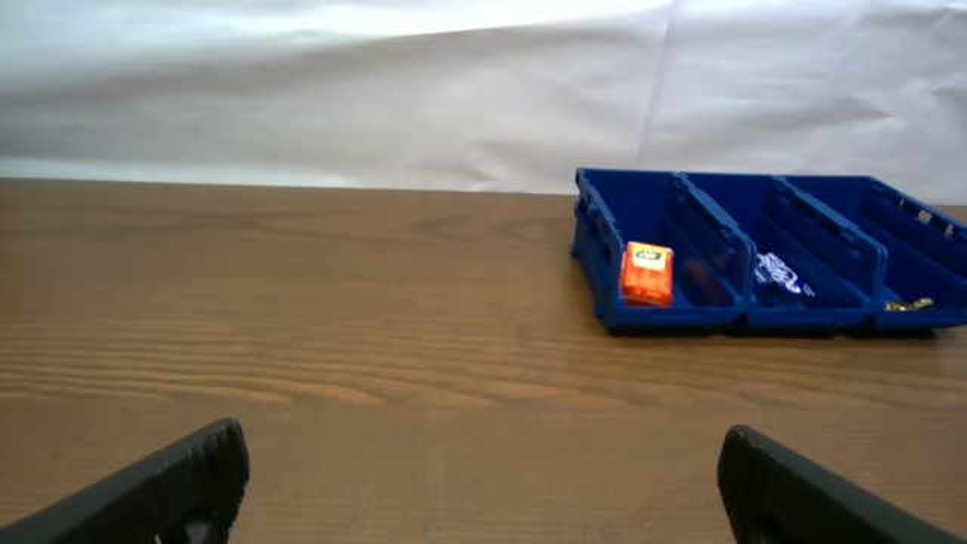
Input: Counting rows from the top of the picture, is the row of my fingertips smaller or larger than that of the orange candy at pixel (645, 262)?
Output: larger
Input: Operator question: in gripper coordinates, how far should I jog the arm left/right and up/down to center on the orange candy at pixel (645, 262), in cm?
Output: right 12.0 cm, down 9.4 cm
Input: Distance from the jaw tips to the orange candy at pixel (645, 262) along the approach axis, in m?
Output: around 0.294 m
